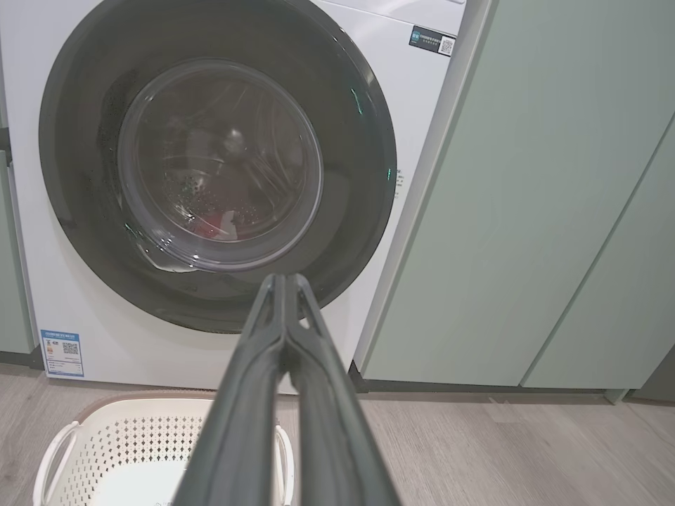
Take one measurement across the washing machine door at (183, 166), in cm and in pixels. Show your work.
Physical size ≈ 49.8 cm
Opposite edges: (42, 166), (395, 166)
Size in pixels = 395 - 42 = 353 px
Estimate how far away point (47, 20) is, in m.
0.42
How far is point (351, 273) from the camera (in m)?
0.54
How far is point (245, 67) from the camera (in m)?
0.48
